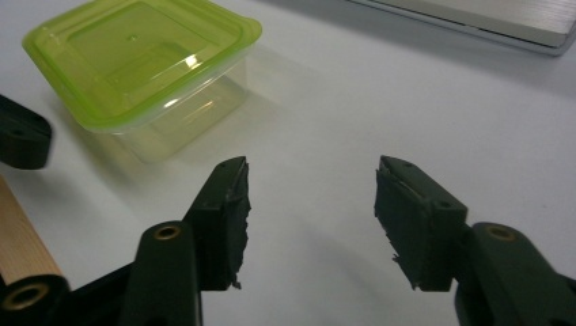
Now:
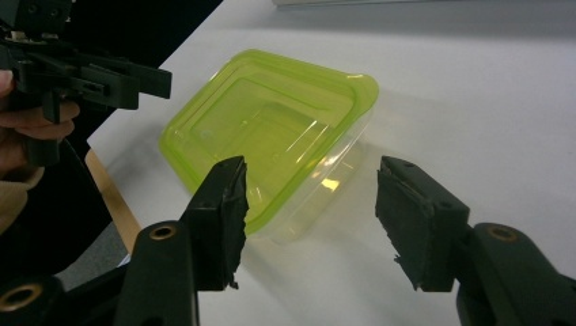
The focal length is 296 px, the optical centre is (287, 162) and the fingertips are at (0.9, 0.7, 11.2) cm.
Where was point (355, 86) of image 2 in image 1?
[243, 26]
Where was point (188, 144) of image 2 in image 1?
[65, 52]
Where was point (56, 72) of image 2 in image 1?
out of view
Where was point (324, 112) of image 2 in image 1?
[208, 42]
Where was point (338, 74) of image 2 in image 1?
[233, 15]
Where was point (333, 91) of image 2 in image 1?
[222, 28]
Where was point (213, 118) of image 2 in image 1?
[102, 33]
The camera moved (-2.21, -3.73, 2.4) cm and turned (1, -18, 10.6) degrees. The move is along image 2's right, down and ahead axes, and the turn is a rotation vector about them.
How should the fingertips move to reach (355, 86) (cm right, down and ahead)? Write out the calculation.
In image 1: (243, 26)
Lens distortion: small
With the camera's turn undone = (243, 26) rotated by (-1, 18, -10.6) degrees = (313, 35)
Disparity in y = 35 − 86 = -51 px
Pixels from centre = 35 − 162 = -127 px
Depth = (focal length × move down − pixels from centre × move ahead) / disparity = (296 × (-3.73) − (-127) × 2.4) / (-51) = (-1104.08 − (-304.8)) / (-51) = -799.28 / (-51) = 15.7 cm
Right of the camera = (x − centre x) × depth / focal length = (355 − 287) × 15.7 / 296 = 3.6 cm
Down from the camera = (y − centre y) × depth / focal length = (86 − 162) × 15.7 / 296 = -4.0 cm
From the fingertips = (right, down, depth) − fingertips = (3.6, -4.0, 15.7) − (0.9, 0.7, 11.2) = (2.7, -4.7, 4.5) cm
Between the fingers? no
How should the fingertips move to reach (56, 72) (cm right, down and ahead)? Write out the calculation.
In image 1: out of view, so can't triangulate
Estimated depth ≈ 22.5 cm
Right of the camera ≈ -17.8 cm
Down from the camera ≈ -6.9 cm
From the fingertips = (right, down, depth) − fingertips = (-17.8, -6.9, 22.5) − (0.9, 0.7, 11.2) = (-18.7, -7.6, 11.3) cm
Between the fingers? no
